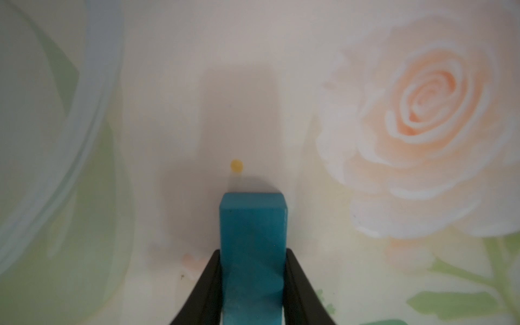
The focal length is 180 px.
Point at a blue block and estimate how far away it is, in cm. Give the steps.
Location: (253, 213)
Opposite edges: (220, 258), (285, 258)
Size in the image = 285 − 220 = 65 px
Physical size ≈ 2.8 cm
Depth = focal length × physical size ÷ size in the image = 180 × 2.8 ÷ 65 = 7.8 cm
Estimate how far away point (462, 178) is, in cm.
8.1
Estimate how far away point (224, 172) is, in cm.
8.7
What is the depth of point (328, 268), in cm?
9.5
